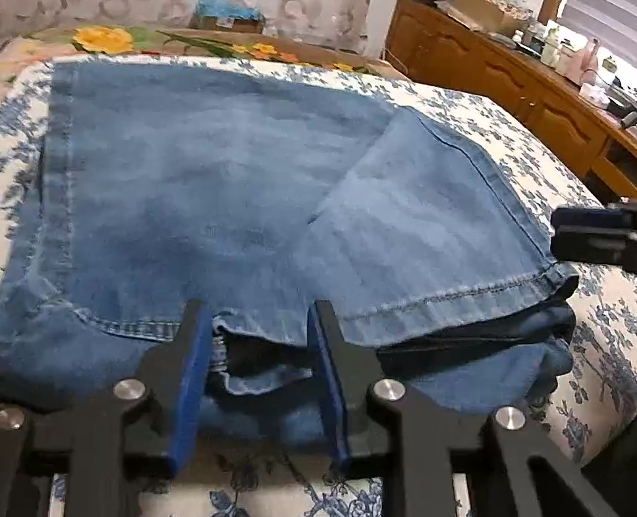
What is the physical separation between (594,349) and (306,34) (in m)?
2.175

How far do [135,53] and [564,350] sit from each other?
4.007ft

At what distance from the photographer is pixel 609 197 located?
3.945 ft

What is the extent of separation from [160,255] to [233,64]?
0.318 meters

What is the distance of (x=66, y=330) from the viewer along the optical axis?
0.367ft

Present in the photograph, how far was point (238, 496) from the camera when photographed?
0.137 m

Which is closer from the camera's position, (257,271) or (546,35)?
(257,271)

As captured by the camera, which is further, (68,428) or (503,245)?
(503,245)

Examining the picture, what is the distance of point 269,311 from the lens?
149 mm

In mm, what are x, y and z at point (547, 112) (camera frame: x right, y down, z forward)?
(927, -531, 1340)

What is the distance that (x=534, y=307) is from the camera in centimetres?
19.0

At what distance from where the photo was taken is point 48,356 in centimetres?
10.3

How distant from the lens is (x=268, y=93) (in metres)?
0.260

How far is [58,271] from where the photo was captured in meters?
0.151

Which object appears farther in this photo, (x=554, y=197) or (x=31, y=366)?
(x=554, y=197)

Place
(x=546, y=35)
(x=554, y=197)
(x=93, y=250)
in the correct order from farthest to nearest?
(x=546, y=35), (x=554, y=197), (x=93, y=250)

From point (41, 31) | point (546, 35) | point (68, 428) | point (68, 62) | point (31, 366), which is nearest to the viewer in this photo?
point (68, 428)

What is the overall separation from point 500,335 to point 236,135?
18.6 cm

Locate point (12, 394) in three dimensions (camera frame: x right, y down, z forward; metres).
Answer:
(-0.105, 0.053, 0.108)

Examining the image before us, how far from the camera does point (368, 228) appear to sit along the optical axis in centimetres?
20.0

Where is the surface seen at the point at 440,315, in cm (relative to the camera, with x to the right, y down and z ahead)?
(5.0, 2.4, 16.1)

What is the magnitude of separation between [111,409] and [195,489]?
0.091m

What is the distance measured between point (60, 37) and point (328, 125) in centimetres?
121.1
